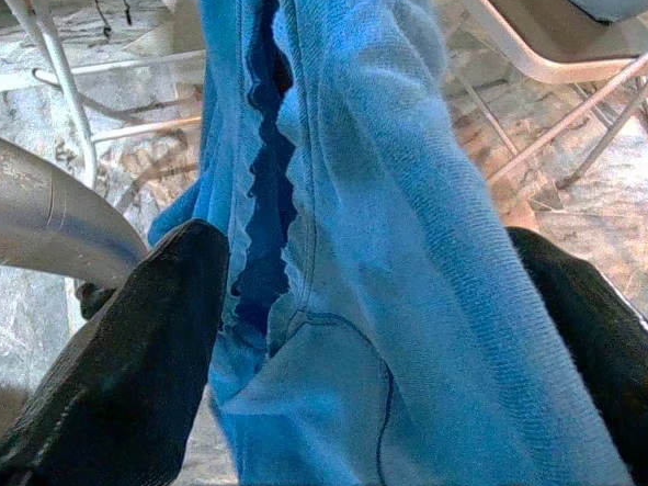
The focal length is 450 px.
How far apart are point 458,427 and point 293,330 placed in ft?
0.220

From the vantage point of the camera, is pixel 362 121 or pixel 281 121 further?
pixel 281 121

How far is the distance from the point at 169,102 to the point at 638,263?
1.225 metres

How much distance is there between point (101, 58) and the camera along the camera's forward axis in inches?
46.56

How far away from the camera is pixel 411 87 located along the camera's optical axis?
0.077 metres

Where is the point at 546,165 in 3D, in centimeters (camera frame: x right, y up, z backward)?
(59.8, 20.9, -119.3)

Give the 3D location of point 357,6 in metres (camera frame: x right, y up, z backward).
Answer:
(0.006, 0.045, -0.083)

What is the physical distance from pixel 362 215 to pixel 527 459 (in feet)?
0.161

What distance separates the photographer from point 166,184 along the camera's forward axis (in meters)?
1.016

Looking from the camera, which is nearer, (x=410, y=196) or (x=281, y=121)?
(x=410, y=196)

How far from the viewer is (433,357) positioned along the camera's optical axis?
76 mm

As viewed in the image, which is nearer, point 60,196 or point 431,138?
point 431,138

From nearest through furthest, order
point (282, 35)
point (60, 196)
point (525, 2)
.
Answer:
point (282, 35)
point (60, 196)
point (525, 2)

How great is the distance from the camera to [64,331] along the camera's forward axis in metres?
0.839

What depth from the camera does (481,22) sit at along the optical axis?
0.846m

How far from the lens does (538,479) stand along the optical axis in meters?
0.062

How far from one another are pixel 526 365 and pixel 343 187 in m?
0.049

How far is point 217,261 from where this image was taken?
0.096 m

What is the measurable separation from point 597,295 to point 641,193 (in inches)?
54.38

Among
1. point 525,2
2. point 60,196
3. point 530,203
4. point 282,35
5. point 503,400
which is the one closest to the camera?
point 503,400

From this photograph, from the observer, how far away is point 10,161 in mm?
346

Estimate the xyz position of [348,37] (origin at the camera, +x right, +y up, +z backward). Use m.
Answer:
(0.004, 0.038, -0.083)

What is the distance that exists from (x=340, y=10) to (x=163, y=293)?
62mm
